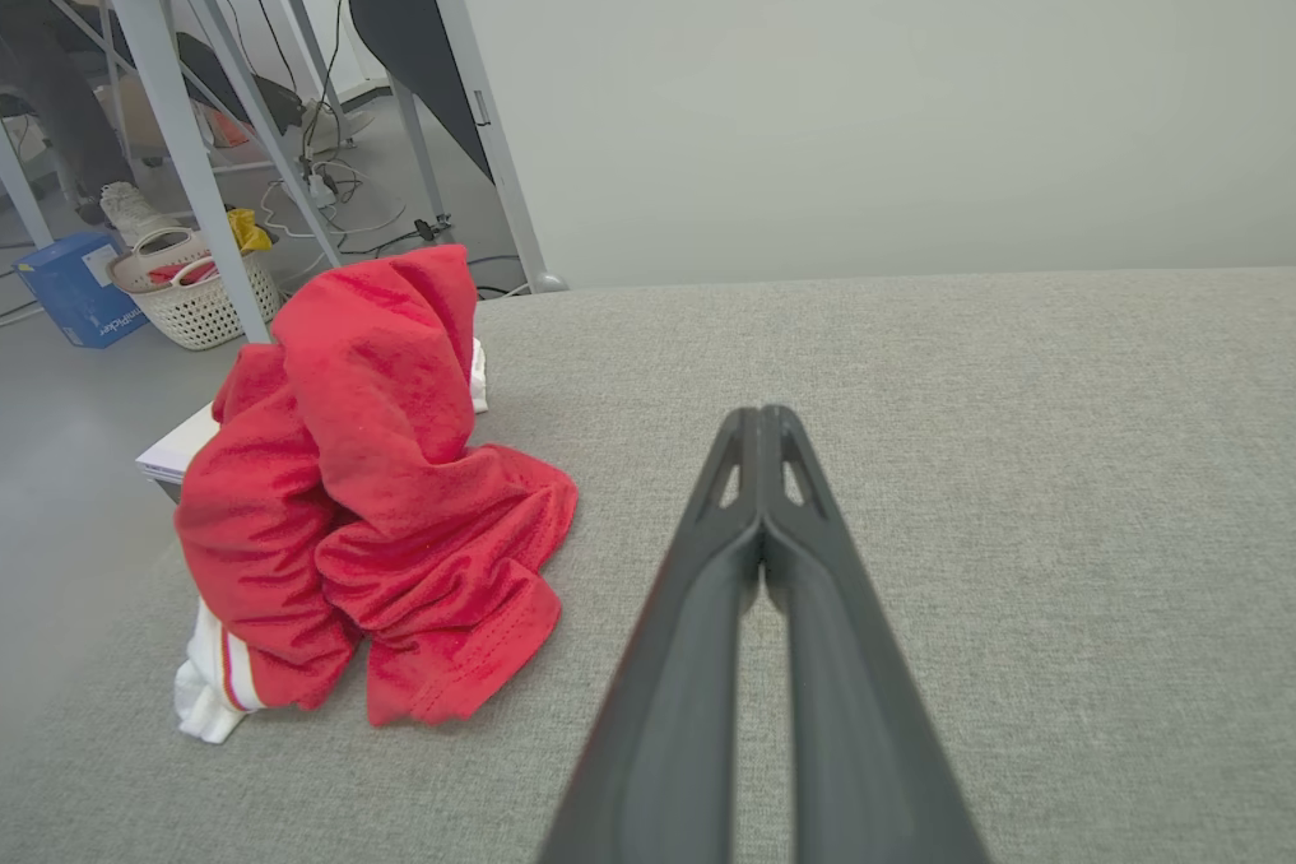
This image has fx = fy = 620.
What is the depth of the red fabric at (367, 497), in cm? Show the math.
Real span ≈ 16.0 cm
Edge pixels: (281, 311), (468, 714)
Apparent span = √((468 - 281)² + (714 - 311)²) = 444 px
Depth = focal length · real span / apparent span = 620 · 16.0 / 444 = 22.3 cm
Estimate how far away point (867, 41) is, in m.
0.552
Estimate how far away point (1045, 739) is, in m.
0.199
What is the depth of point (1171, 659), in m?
0.212
